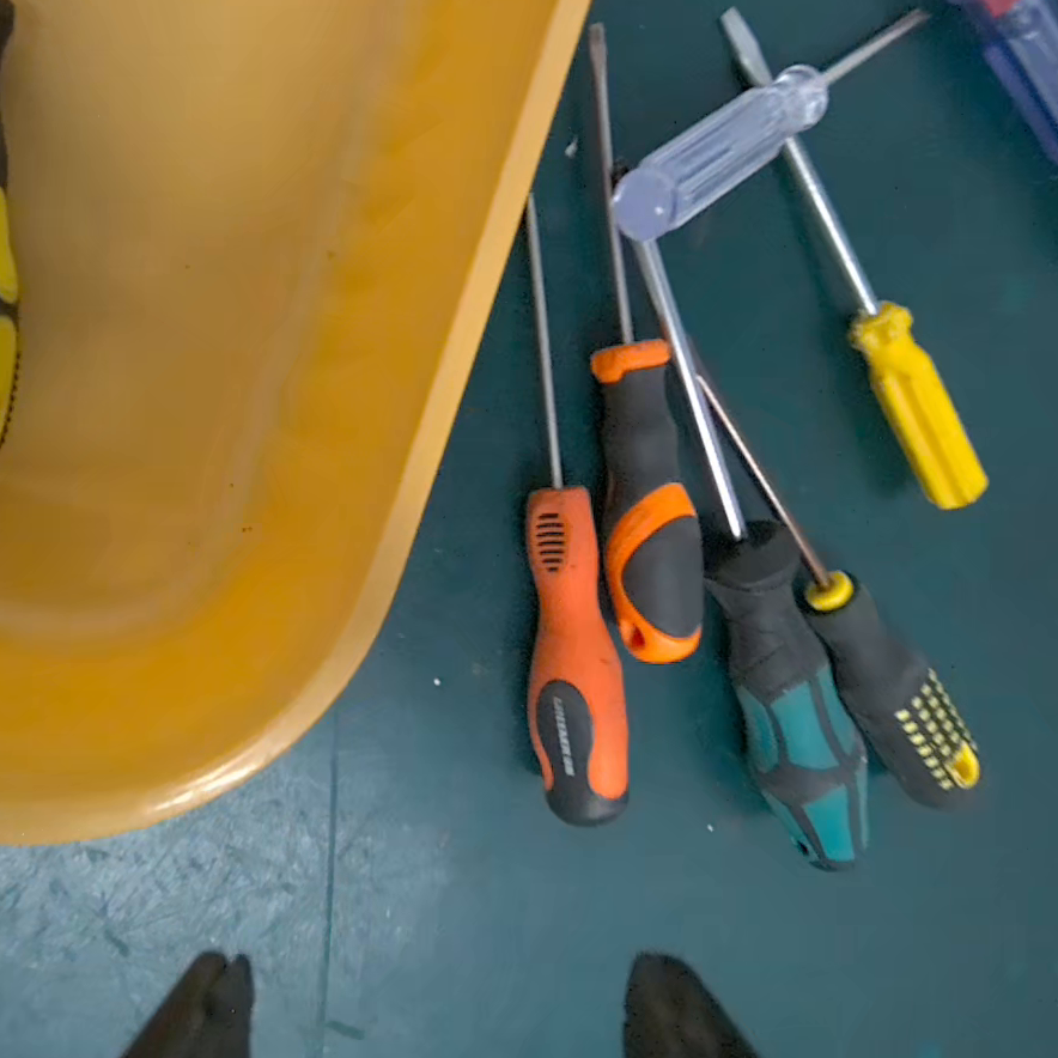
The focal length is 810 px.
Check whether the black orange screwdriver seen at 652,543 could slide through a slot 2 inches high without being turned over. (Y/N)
Y.

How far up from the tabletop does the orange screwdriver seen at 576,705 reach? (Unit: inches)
0.9 inches.

